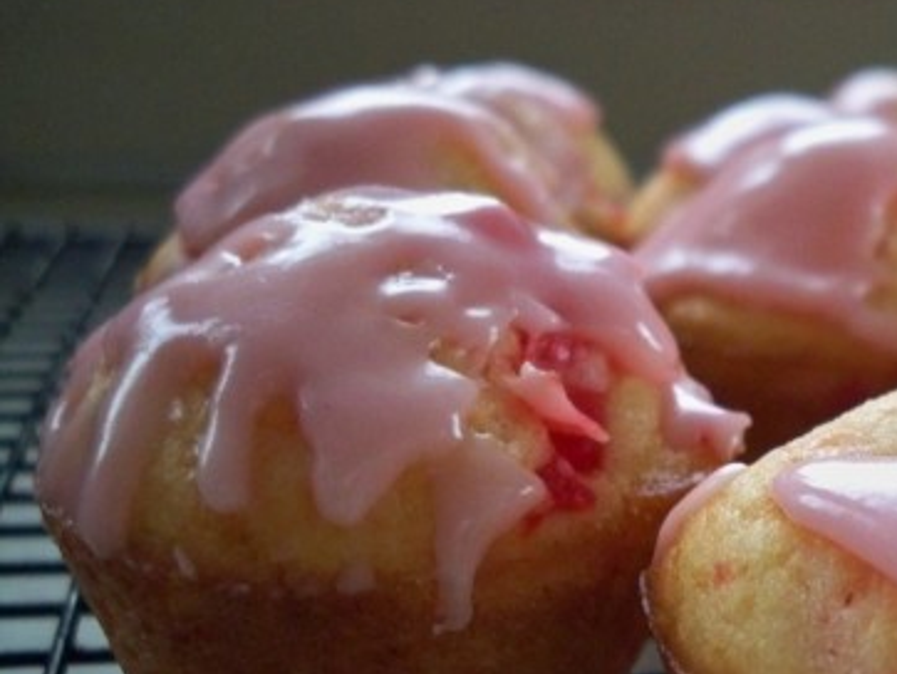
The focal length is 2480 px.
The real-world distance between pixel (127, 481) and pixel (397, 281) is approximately 2 cm.
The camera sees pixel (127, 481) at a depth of 17 cm.
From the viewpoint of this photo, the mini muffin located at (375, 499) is 17 cm away.
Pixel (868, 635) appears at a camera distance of 15 cm.
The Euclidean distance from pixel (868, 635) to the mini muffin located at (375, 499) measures 4 cm.
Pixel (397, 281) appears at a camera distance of 17 cm.
